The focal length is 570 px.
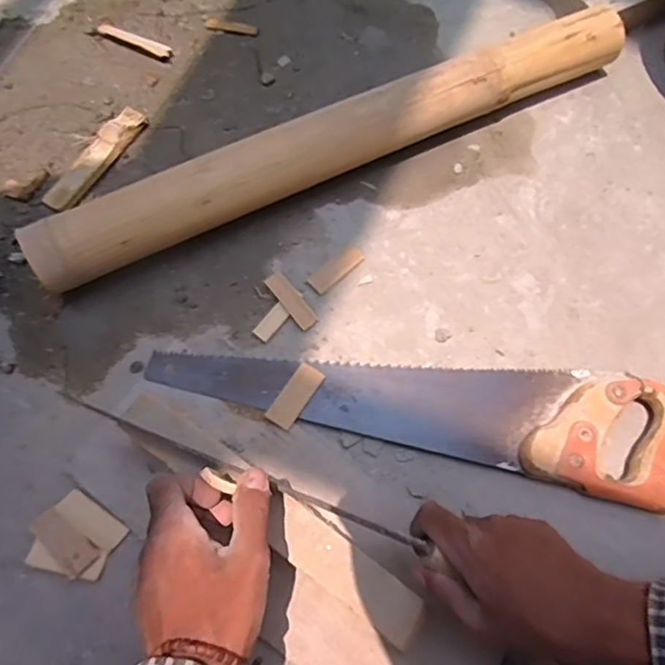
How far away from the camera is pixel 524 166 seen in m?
0.641

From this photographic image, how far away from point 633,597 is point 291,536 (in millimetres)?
226

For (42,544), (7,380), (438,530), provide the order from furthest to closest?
(7,380) → (42,544) → (438,530)

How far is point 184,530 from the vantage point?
34.4 cm

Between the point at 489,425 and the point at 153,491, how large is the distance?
0.990 feet

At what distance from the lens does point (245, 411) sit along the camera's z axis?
1.717ft

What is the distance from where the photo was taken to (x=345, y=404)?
0.526 m

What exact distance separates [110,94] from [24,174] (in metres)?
0.134

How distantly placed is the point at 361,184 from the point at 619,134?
11.99 inches

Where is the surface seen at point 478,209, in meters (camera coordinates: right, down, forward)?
(0.158, -0.133, 0.622)

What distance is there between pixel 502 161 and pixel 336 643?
511mm

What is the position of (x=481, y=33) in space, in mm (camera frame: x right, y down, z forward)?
(186, -373, 710)

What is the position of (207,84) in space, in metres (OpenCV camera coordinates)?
(-0.146, -0.290, 0.661)

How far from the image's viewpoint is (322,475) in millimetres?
509

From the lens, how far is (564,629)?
349 mm

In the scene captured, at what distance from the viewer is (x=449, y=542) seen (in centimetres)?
39.0

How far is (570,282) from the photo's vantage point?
23.34 inches

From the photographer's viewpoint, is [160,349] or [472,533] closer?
[472,533]

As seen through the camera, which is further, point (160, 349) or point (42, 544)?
point (160, 349)

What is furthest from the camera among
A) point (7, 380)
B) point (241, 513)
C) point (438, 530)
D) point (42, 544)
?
point (7, 380)

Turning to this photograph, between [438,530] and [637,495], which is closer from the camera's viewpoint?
[438,530]

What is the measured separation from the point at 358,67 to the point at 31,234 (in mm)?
417

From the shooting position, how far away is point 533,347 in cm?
56.9
